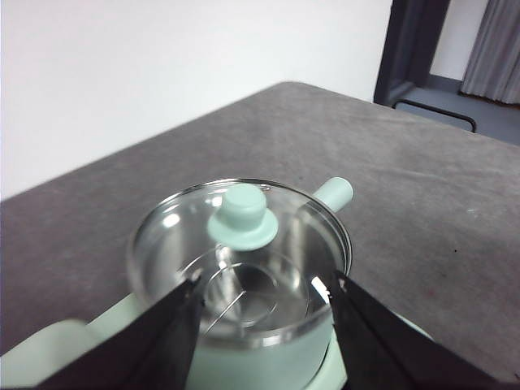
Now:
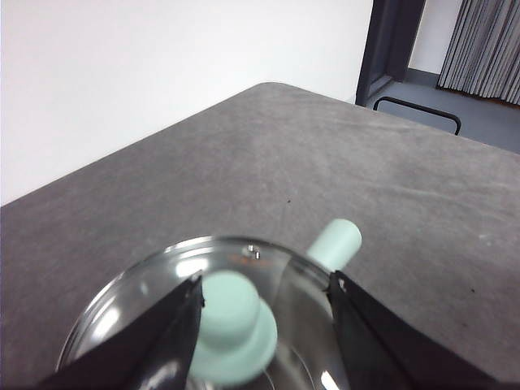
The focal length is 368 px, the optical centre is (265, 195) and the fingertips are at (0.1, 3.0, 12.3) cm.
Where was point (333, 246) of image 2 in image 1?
[329, 195]
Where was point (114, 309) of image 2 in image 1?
[176, 214]
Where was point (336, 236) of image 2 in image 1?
[332, 189]
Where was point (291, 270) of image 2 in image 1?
[293, 205]
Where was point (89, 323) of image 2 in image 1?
[159, 217]
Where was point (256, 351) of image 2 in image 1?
[260, 233]
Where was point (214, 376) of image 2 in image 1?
[230, 243]
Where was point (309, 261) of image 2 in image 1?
[307, 198]
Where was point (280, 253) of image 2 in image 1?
[286, 191]
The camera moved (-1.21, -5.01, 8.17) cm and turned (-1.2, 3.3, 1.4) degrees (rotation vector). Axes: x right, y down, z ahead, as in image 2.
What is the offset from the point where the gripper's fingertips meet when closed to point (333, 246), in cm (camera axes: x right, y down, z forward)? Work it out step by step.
In image 1: (329, 195)
Lens distortion: small
Without the rotation = (329, 195) rotated by (1.2, -3.3, -1.4) degrees = (307, 186)
Shift in y = 186 - 246 = -60 px
Pixels from centre = 186 - 195 = -9 px
Depth = (focal length * move down - pixels from centre * move ahead) / shift = (368 * (-5.01) - (-9) * 8.17) / (-60) = (-1843.68 - (-73.53)) / (-60) = -1770.15 / (-60) = 29.5 cm
Right of the camera = (x - centre x) * depth / focal length = (333 - 265) * 29.5 / 368 = 5.5 cm
Down from the camera = (y - centre y) * depth / focal length = (246 - 195) * 29.5 / 368 = 4.1 cm
From the fingertips = (right, down, depth) - fingertips = (5.5, 4.1, 29.5) - (0.1, 3.0, 12.3) = (5.4, 1.1, 17.2) cm
Between the fingers? no
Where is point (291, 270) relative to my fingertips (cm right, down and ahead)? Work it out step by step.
In image 1: (293, 205)
Lens distortion: small
Without the rotation = (293, 205) rotated by (1.2, -3.3, -1.4) degrees = (272, 197)
Shift in y = 197 - 270 = -73 px
Pixels from centre = 197 - 195 = 2 px
Depth = (focal length * move down - pixels from centre * move ahead) / shift = (368 * (-5.01) - 2 * 8.17) / (-73) = (-1843.68 - 16.34) / (-73) = -1860.02 / (-73) = 25.5 cm
Right of the camera = (x - centre x) * depth / focal length = (291 - 265) * 25.5 / 368 = 1.8 cm
Down from the camera = (y - centre y) * depth / focal length = (270 - 195) * 25.5 / 368 = 5.2 cm
From the fingertips = (right, down, depth) - fingertips = (1.8, 5.2, 25.5) - (0.1, 3.0, 12.3) = (1.7, 2.2, 13.2) cm
Between the fingers? no
